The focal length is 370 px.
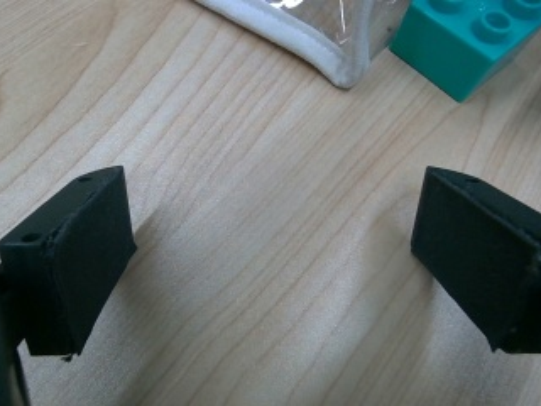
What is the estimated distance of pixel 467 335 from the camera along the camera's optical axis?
0.097 metres

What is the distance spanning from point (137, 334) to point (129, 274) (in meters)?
0.016

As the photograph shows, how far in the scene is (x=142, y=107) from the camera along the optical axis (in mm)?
119

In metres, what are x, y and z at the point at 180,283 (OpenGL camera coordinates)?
(-0.024, -0.021, -0.097)

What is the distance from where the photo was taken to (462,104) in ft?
0.417

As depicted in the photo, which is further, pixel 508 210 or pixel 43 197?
pixel 43 197

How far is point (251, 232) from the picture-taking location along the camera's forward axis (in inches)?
4.09

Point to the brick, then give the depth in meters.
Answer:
(470, 38), 0.115 meters

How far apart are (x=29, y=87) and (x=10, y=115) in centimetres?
1.2

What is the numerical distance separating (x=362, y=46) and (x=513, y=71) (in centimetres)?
5.6

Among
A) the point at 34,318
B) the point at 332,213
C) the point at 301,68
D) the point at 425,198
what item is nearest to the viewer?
the point at 34,318

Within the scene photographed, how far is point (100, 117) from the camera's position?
0.381ft

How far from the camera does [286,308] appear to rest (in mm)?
96

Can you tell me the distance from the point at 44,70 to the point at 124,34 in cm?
3.0

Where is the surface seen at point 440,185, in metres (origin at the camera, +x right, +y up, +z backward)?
(0.037, 0.004, -0.081)

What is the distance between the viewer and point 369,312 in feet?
0.319

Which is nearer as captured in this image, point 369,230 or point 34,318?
point 34,318

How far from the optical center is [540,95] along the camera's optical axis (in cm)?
13.1
